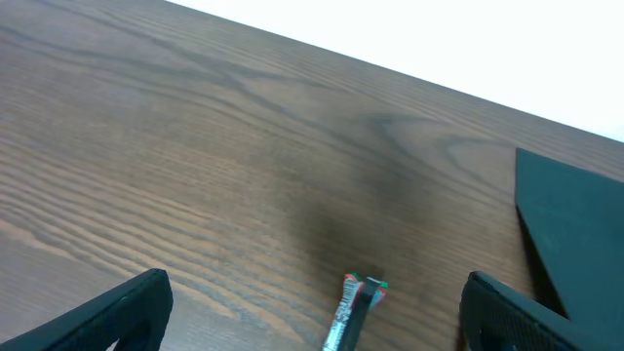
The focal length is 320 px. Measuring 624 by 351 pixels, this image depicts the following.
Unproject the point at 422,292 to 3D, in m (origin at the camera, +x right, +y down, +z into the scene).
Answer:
(0.104, 0.111, 0.302)

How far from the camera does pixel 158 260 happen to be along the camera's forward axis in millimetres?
289

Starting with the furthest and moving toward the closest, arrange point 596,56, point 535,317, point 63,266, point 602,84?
point 602,84 → point 596,56 → point 63,266 → point 535,317

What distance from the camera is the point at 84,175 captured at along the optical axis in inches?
12.55

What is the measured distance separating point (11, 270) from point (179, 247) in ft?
0.459

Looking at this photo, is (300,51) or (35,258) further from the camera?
(300,51)

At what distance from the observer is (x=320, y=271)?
0.986 feet

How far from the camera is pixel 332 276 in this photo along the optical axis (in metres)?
0.299

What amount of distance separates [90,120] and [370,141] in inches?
12.50

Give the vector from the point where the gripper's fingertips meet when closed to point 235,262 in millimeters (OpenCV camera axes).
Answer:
(-73, 48, 201)

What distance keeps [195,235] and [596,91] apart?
496mm

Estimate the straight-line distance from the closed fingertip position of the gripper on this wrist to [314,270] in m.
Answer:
0.213

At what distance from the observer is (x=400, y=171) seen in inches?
14.28

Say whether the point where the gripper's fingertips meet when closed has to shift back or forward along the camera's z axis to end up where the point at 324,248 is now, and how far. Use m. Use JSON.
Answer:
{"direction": "forward", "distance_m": 0.216}

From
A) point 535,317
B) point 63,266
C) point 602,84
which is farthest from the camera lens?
point 602,84

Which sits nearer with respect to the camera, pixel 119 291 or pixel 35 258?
pixel 119 291

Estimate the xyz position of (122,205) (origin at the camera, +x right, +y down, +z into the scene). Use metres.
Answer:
(-0.189, 0.029, 0.309)

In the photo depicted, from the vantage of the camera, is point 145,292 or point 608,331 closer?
point 145,292

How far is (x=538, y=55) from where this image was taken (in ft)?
1.217

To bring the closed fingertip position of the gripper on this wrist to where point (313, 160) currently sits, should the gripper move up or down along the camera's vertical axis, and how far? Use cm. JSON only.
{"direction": "up", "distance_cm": 5.1}

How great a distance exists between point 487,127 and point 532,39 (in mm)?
109

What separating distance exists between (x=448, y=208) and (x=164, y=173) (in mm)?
308

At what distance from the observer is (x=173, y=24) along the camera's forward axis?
1.417ft

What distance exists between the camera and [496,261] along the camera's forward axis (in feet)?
1.064

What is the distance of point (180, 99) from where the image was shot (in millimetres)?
375

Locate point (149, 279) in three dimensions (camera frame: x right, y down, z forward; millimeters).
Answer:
(-45, 28, 85)

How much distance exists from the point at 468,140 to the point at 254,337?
0.329 meters
